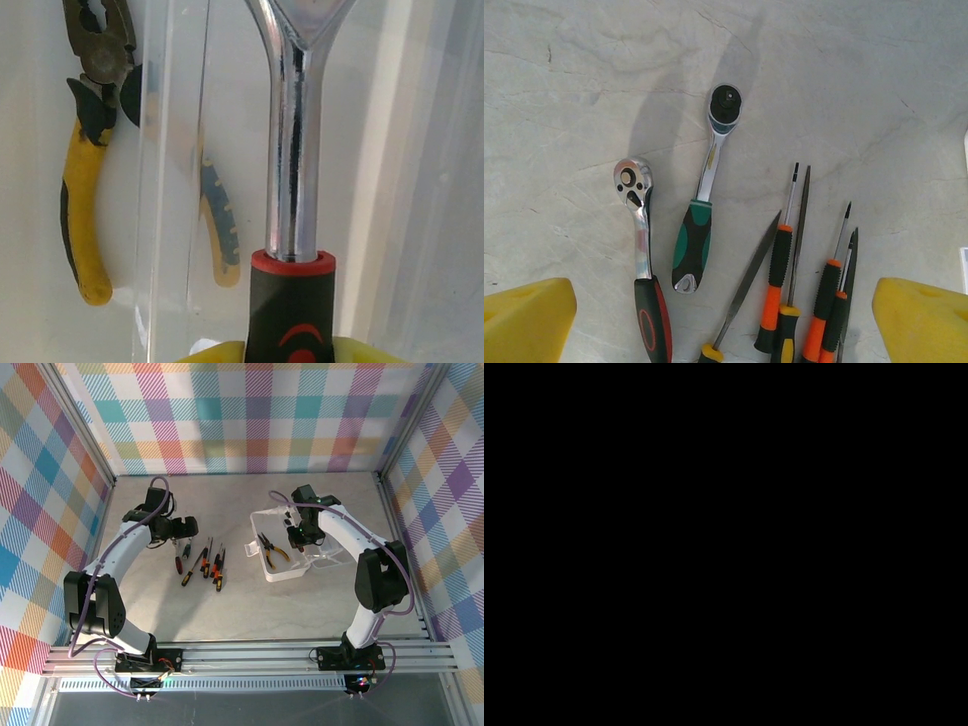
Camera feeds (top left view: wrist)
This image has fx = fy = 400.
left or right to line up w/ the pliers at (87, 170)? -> left
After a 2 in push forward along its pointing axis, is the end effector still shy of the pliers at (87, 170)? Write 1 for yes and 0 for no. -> 1
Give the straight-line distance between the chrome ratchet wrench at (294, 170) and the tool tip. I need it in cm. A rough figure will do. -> 5 cm
